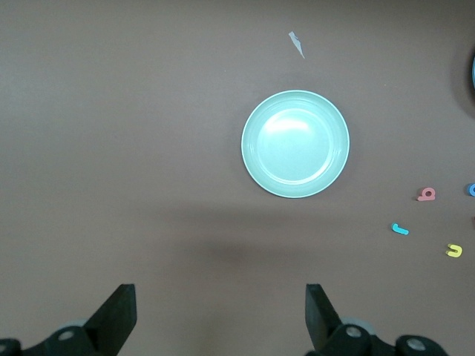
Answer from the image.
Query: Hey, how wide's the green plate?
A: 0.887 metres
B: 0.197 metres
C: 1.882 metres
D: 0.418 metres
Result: B
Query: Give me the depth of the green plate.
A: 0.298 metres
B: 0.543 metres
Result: B
